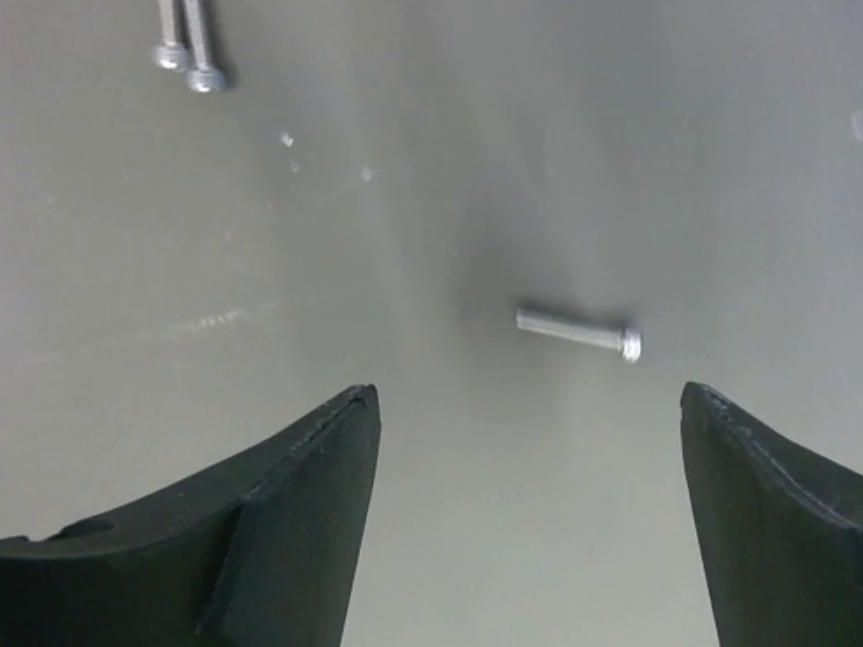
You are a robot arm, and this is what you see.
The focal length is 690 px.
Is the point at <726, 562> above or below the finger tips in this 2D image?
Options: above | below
below
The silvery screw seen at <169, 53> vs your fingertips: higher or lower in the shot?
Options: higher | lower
higher
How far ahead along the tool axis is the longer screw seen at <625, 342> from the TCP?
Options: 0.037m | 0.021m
0.037m
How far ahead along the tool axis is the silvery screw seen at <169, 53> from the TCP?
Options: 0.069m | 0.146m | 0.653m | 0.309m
0.069m
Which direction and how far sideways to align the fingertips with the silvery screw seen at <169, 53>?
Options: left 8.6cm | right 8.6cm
left 8.6cm
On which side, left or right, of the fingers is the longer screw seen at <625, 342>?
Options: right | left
right
